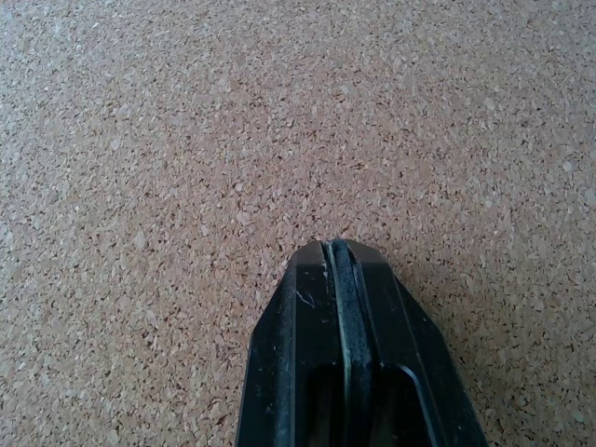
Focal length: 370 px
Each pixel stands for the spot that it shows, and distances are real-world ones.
<question>What's the length of the vector from the point at (x=378, y=234) to the point at (x=310, y=86)?</question>
<answer>Around 6.0 cm</answer>
<question>Find the distance between the point at (x=102, y=235) and the camera.</question>
<answer>Around 11.8 cm</answer>
<question>Based on this photo, what's the distance between the point at (x=241, y=202) and the point at (x=431, y=203)?</question>
<answer>Around 5.9 cm</answer>
